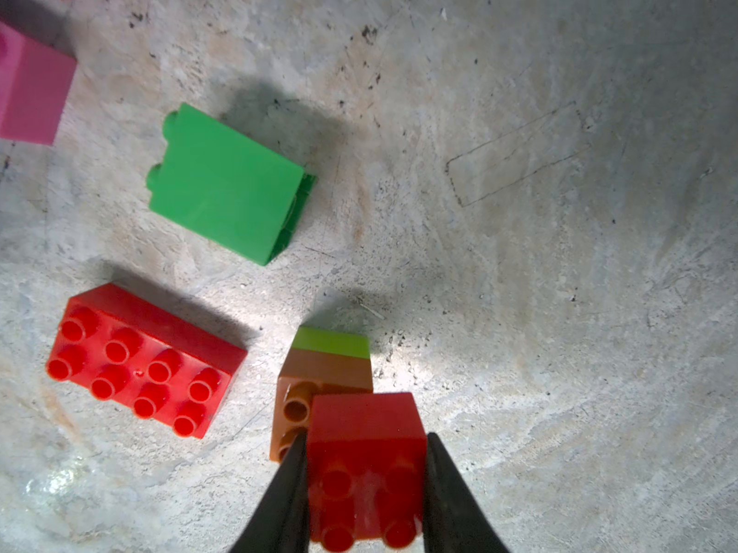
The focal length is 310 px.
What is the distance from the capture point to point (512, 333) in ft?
0.471

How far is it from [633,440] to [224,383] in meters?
0.199

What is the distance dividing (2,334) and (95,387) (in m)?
0.060

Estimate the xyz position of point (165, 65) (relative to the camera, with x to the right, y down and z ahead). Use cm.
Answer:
(-7.4, -7.1, 10.9)

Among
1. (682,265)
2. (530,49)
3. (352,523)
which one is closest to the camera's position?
(352,523)

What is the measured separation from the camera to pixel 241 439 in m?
0.148

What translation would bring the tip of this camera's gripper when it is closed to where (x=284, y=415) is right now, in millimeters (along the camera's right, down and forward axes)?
(-26, -7, 6)

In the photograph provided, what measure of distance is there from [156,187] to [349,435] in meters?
0.086

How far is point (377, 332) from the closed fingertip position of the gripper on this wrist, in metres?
0.051

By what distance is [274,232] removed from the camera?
94 mm

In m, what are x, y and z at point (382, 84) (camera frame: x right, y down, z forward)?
(0.005, -0.067, 0.116)

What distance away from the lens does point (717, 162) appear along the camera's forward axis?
131 millimetres

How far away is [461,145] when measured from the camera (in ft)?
0.403

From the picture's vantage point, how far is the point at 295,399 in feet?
0.325

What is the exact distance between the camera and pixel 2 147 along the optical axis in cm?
11.3

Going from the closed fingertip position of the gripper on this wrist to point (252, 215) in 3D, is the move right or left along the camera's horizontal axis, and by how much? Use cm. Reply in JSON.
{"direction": "left", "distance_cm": 3.3}

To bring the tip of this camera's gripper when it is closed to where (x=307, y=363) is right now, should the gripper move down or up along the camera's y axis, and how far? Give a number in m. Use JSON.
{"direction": "up", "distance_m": 0.021}

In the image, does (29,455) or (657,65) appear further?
(29,455)

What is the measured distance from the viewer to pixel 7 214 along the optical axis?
11.8cm

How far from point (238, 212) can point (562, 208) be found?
0.126 m

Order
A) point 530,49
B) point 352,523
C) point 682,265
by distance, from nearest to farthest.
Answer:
point 352,523 → point 530,49 → point 682,265

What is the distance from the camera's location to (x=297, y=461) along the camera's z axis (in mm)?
81

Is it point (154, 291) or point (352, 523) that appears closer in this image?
point (352, 523)

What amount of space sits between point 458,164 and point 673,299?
0.117 meters

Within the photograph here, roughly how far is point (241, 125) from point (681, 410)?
23.9cm

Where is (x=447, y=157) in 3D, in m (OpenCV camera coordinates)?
(0.031, -0.044, 0.124)
